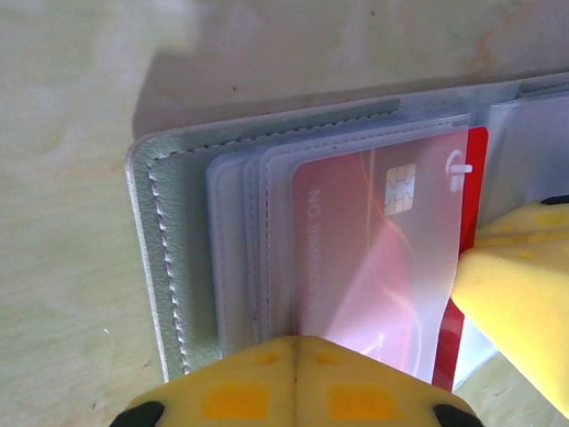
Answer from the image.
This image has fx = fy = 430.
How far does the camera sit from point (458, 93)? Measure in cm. 10.6 centimeters
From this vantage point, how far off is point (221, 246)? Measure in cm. 8.0 centimeters
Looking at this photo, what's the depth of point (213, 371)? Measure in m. 0.076 meters
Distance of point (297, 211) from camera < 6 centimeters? nope
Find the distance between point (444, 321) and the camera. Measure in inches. 4.9 inches
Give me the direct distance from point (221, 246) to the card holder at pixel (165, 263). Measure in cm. 1.1 centimeters
